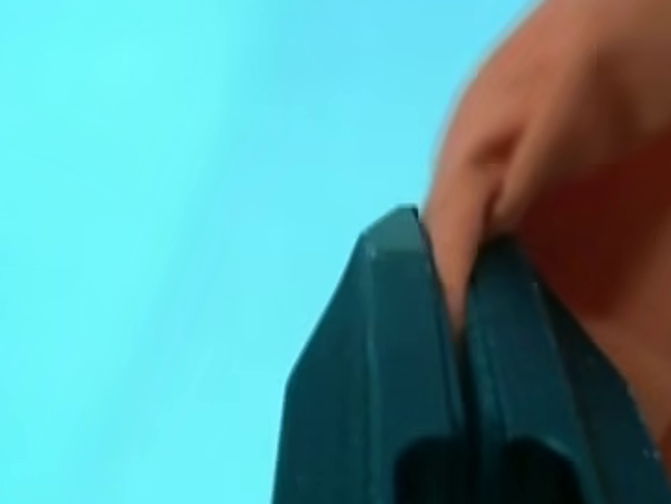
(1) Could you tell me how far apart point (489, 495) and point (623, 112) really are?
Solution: From point (489, 495) to point (623, 112) it is 4.3 centimetres.
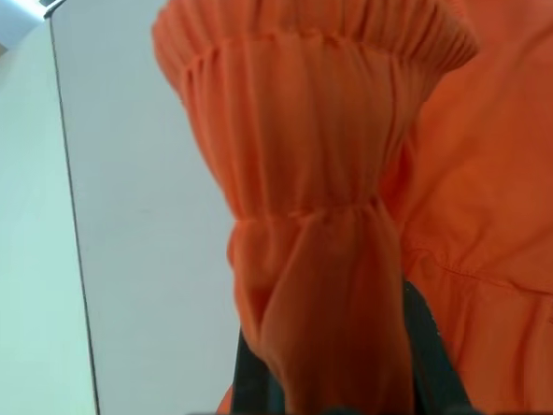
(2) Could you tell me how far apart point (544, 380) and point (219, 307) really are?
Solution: From point (544, 380) to point (219, 307) it is 18.2 centimetres.
